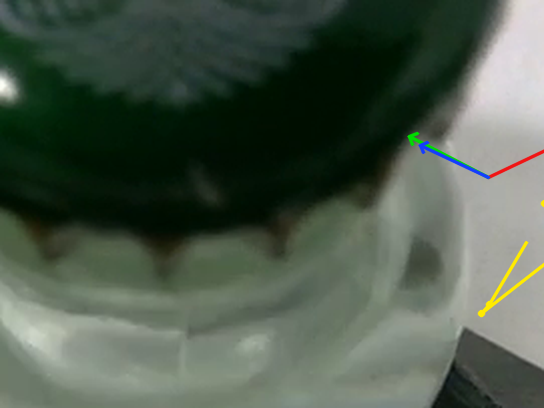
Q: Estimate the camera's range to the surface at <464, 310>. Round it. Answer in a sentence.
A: The camera is 0.21 metres from the surface at <464, 310>.
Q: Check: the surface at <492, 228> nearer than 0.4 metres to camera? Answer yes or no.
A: yes
